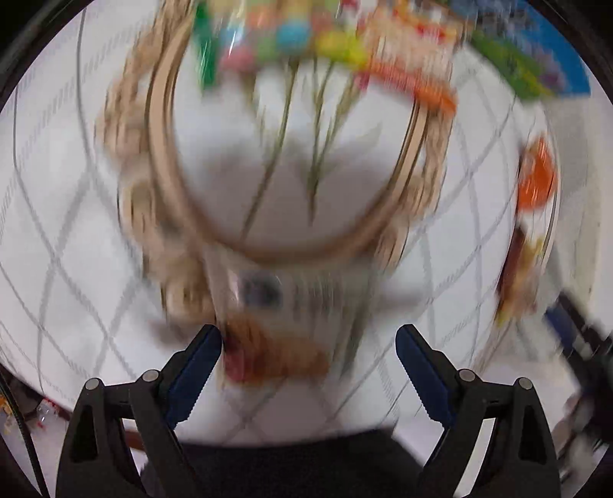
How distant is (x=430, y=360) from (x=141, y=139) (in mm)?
138

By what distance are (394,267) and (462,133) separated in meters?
0.096

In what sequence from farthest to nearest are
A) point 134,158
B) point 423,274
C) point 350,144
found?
1. point 423,274
2. point 350,144
3. point 134,158

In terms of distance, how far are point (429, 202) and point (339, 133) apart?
0.059 meters

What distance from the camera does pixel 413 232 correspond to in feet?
0.358

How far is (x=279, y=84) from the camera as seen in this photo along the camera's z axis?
2.89 inches

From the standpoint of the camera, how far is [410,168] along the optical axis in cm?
10.0

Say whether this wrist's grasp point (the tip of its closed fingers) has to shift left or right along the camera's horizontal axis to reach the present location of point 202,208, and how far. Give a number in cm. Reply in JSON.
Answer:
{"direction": "left", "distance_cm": 3.8}

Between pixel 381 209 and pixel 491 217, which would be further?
pixel 491 217

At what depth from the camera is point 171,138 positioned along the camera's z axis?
68 mm

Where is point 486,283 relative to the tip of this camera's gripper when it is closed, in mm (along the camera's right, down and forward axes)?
(142, -16, 12)

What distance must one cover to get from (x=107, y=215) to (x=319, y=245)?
0.304 ft

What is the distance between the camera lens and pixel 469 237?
4.84 inches

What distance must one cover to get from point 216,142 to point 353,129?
5.6 centimetres

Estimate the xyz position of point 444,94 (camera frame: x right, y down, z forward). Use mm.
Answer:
(81, -96, 92)

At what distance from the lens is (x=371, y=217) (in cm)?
10.2

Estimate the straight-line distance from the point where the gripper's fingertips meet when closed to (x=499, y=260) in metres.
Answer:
0.160

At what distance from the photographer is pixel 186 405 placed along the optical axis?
0.213ft

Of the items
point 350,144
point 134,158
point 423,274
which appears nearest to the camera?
point 134,158

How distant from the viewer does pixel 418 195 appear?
105mm

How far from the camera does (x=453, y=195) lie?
0.112 m

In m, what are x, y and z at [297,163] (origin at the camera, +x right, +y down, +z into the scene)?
(-0.003, -0.037, 0.086)

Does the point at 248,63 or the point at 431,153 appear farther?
the point at 431,153

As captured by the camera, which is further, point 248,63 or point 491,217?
point 491,217

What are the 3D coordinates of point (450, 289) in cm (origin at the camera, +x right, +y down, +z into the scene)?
(9.4, 1.9, 13.0)

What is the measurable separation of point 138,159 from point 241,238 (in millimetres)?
54
